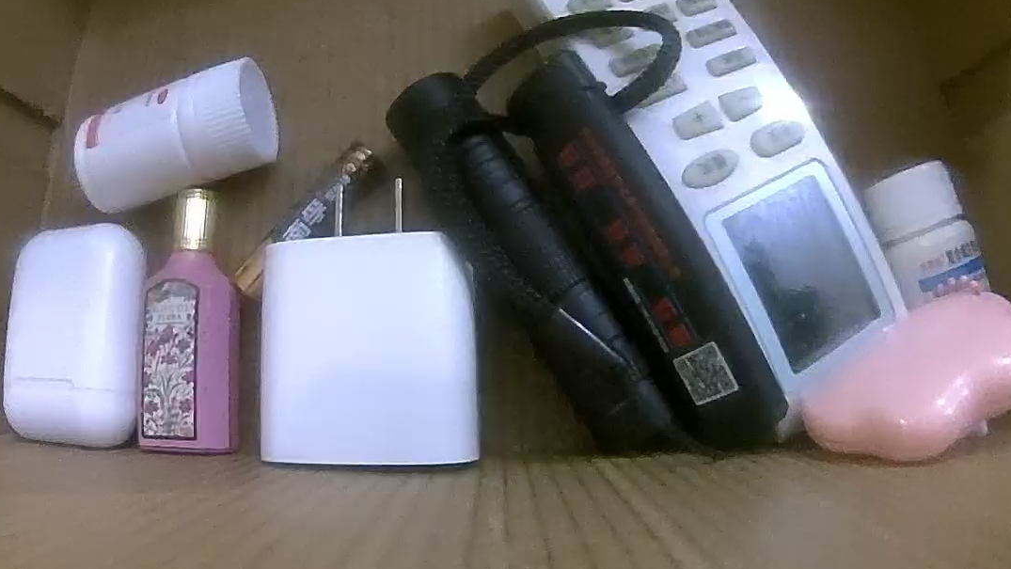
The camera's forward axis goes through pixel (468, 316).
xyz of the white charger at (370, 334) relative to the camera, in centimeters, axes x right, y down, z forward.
(-1.7, 0.1, 10.2)
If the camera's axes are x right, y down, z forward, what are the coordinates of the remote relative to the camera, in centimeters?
(5.5, -4.0, 10.7)
